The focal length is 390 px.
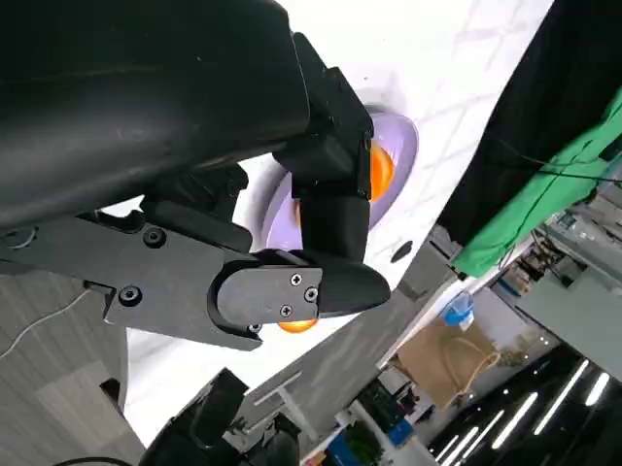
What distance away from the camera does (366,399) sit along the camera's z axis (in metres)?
4.596

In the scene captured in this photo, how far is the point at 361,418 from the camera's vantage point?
4.547 meters

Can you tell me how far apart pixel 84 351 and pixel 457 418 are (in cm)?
460.4

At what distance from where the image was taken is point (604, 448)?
9.347 ft

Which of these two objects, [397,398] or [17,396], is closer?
[17,396]

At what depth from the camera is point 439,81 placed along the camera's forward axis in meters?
0.385

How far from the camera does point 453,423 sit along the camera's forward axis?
181.59 inches

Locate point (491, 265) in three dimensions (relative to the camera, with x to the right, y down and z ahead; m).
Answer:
(0.383, 0.068, 0.834)

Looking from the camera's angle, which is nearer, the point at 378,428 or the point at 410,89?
the point at 410,89

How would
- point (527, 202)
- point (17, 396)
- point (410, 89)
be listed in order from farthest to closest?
point (17, 396) > point (527, 202) > point (410, 89)

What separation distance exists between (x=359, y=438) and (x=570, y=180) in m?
4.476

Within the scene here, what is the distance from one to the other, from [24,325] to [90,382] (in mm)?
462

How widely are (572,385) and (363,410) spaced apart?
221.3 centimetres

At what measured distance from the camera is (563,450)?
3.171 metres

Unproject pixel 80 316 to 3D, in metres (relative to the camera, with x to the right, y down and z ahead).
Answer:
(-0.697, 0.242, 1.120)

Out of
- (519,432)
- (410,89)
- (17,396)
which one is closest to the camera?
(410,89)

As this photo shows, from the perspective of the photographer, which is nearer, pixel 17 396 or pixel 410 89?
pixel 410 89

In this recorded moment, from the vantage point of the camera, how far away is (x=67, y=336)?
113.9 centimetres

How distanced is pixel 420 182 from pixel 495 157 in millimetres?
256

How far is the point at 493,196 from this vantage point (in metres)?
0.743

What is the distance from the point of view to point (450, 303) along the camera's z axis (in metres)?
1.243

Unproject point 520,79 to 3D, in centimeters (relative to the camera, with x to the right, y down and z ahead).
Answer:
(31.8, -24.3, 59.0)

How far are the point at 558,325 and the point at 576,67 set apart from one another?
656 millimetres
